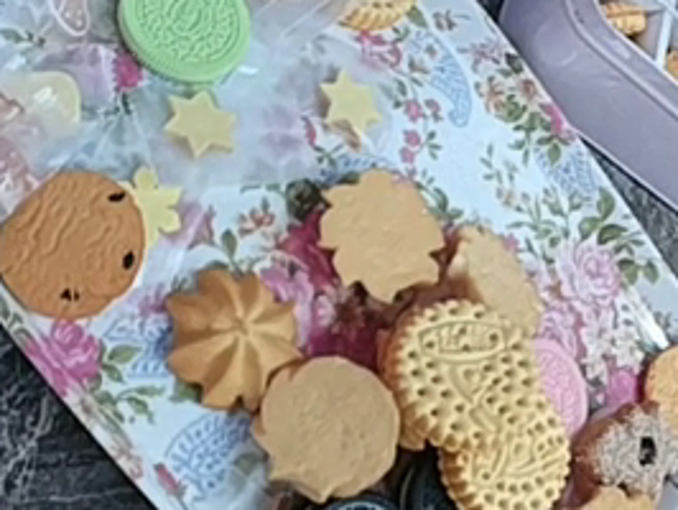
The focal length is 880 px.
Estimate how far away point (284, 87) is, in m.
0.287
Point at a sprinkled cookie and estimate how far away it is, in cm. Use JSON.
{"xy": [72, 240], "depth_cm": 23.6}
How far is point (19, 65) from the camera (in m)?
0.236
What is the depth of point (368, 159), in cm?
29.8
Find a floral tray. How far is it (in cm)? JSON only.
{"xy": [475, 133], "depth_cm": 32.7}
